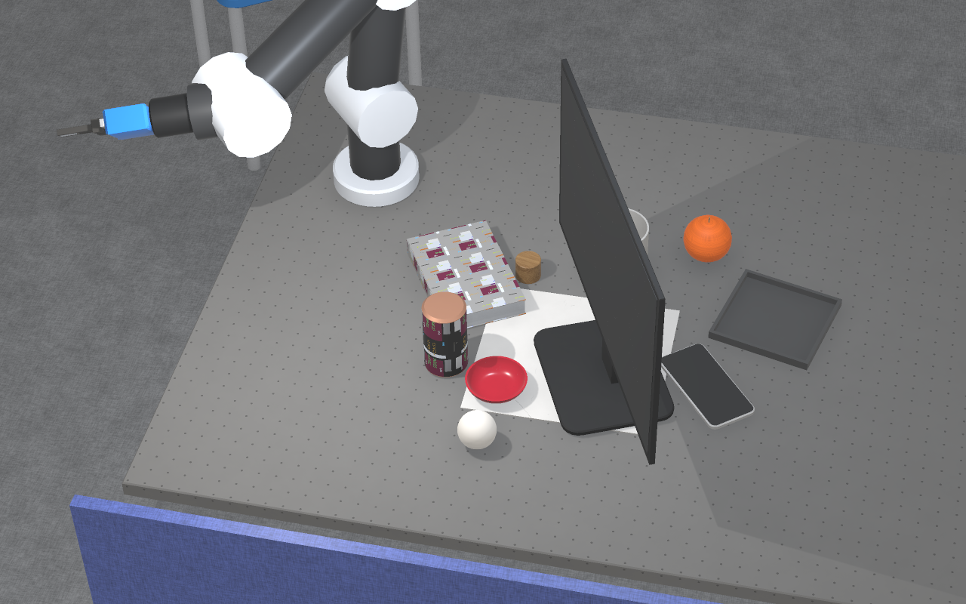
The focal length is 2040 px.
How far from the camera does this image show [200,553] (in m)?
2.760

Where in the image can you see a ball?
[477, 429]

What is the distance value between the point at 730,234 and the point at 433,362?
526 mm

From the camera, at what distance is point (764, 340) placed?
309.4cm

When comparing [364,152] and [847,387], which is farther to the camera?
[364,152]

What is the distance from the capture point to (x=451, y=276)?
3.162m

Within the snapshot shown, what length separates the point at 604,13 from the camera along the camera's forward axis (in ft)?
15.835

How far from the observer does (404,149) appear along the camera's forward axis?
3381mm

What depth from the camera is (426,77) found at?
466.4cm

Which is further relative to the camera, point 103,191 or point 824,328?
point 103,191

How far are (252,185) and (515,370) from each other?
4.960 feet

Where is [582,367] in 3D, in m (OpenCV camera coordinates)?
(0.148, 0.098, 3.047)

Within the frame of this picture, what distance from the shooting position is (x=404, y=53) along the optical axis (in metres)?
4.728

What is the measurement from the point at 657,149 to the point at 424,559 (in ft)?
3.359

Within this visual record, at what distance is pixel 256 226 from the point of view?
3.303 meters

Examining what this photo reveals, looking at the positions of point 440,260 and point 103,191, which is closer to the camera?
point 440,260

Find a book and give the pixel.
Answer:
(468, 271)

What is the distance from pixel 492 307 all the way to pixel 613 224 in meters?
0.391

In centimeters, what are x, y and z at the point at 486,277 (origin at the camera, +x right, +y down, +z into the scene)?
(0.5, -3.8, 316.0)
